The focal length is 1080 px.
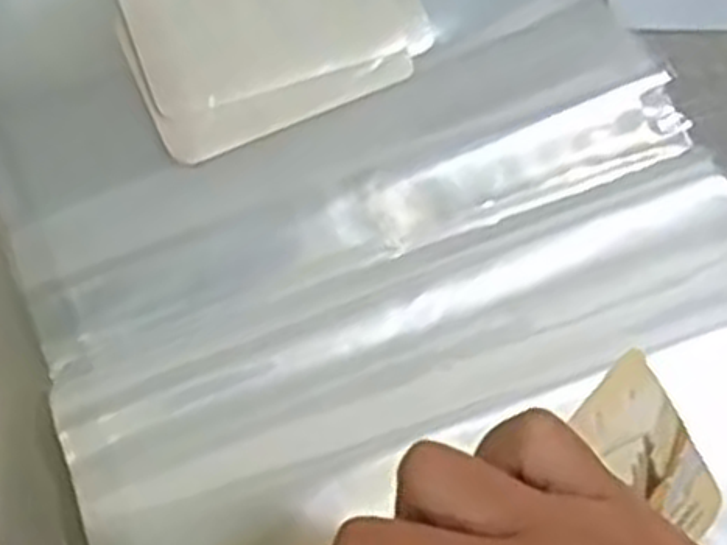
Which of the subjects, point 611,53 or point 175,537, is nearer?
point 175,537

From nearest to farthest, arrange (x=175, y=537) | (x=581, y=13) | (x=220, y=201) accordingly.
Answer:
(x=175, y=537)
(x=220, y=201)
(x=581, y=13)

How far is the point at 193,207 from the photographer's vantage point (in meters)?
0.500

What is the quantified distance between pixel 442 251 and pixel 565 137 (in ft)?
0.284

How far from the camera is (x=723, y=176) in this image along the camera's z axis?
506 mm

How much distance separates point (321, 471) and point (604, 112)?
0.728 feet

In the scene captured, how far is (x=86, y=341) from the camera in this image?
475 mm

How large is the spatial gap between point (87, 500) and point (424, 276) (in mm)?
174

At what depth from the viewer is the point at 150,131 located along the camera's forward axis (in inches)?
20.09

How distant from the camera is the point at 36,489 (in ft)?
1.507

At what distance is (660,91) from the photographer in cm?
53.1

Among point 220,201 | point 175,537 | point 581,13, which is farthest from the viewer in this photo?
point 581,13

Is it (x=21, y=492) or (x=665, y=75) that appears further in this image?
(x=665, y=75)

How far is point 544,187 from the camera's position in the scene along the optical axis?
519 mm

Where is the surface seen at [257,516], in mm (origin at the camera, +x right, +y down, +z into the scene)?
(-44, 100, 448)

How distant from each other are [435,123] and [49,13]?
0.198m

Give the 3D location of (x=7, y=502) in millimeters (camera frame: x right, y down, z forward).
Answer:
(-151, 97, 455)

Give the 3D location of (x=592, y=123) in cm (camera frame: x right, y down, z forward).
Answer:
(11.0, -7.2, 52.9)

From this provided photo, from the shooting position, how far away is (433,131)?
20.72 inches

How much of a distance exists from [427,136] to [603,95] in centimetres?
8.8

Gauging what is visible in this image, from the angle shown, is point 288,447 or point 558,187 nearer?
point 288,447

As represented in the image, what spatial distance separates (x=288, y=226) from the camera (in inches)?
19.61

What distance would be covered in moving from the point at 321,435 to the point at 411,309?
69 millimetres
